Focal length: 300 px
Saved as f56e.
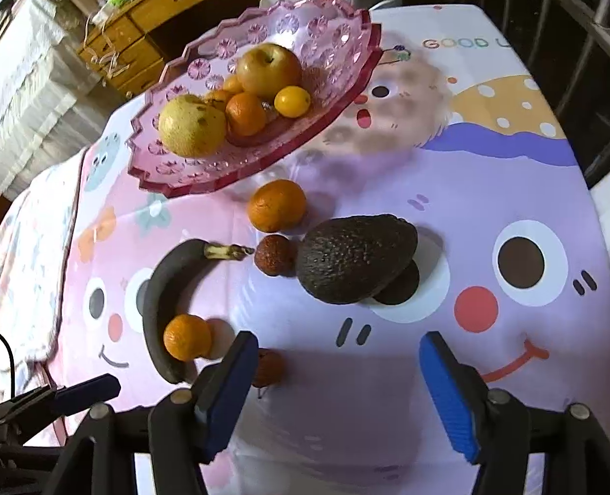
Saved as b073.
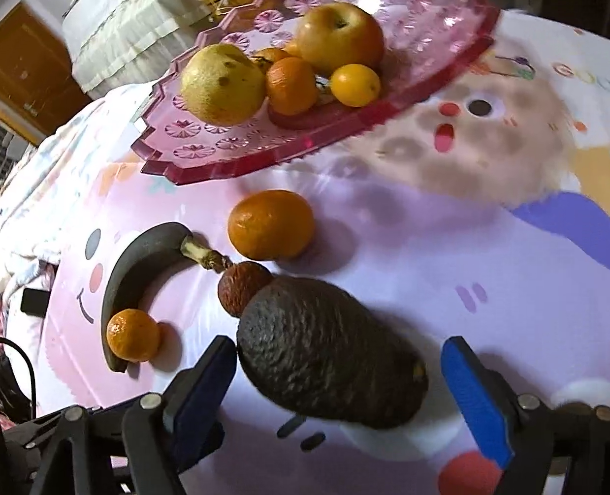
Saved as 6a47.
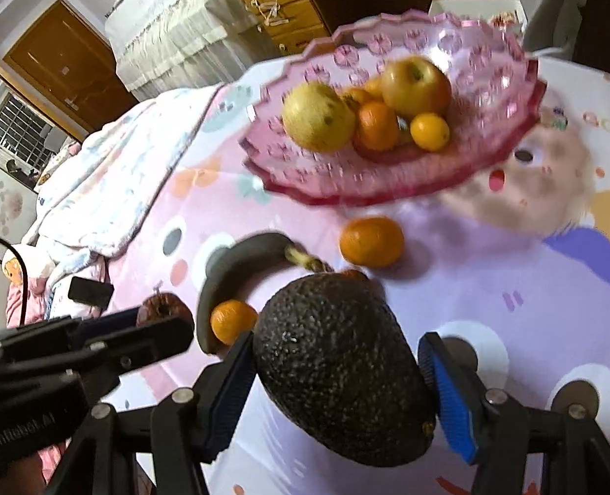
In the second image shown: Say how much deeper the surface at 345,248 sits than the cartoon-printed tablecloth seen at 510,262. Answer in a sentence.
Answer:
Along the optical axis, the surface at 345,248 is offset behind the cartoon-printed tablecloth seen at 510,262 by 4.0 centimeters.
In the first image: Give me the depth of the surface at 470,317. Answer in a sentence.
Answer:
The camera is separated from the surface at 470,317 by 18.1 centimeters.
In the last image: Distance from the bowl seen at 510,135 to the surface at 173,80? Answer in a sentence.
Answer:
The segment joining the surface at 173,80 and the bowl seen at 510,135 has a length of 207.6 centimeters.
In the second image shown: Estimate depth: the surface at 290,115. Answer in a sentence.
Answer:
The surface at 290,115 lies at roughly 21.8 centimeters from the camera.
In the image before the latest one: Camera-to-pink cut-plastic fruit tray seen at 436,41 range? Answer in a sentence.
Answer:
From where the picture was taken, the pink cut-plastic fruit tray seen at 436,41 is about 15.7 centimeters away.
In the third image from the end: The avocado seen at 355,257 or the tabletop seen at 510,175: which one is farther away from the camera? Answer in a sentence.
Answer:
Of the avocado seen at 355,257 and the tabletop seen at 510,175, the more remote from the camera is the tabletop.
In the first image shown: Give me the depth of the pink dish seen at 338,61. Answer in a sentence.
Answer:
The camera's distance to the pink dish seen at 338,61 comes out to 25.6 centimeters.
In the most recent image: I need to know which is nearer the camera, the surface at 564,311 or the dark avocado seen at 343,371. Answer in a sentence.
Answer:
Between the dark avocado seen at 343,371 and the surface at 564,311, the nearer to the camera turns out to be the dark avocado seen at 343,371.
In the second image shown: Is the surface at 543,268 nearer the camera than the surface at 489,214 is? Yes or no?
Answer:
yes
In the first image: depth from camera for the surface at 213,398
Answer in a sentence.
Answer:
The camera sees the surface at 213,398 at a depth of 7.5 centimeters.
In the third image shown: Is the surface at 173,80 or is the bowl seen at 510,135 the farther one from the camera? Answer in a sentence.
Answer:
In terms of distance to the camera, between the surface at 173,80 and the bowl seen at 510,135 the larger belongs to the surface at 173,80.
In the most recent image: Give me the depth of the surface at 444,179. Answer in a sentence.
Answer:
Relative to the camera, the surface at 444,179 sits at a depth of 15.2 centimeters.
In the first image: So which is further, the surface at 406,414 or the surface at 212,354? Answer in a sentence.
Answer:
Seen from the camera, of the surface at 406,414 and the surface at 212,354 the further one is the surface at 212,354.
